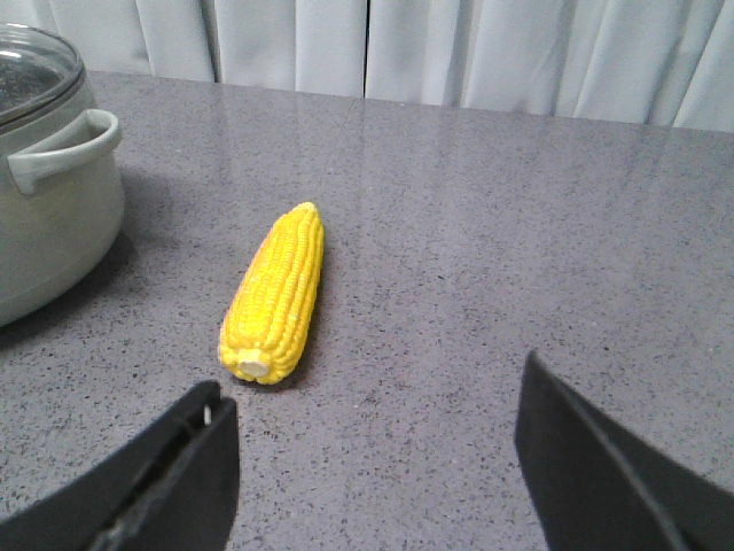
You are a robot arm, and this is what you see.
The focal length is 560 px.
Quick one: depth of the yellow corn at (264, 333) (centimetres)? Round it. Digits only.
32
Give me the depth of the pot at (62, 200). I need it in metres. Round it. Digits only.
0.35
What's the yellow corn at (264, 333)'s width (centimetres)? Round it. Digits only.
5
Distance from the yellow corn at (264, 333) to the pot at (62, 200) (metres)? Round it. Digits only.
0.15
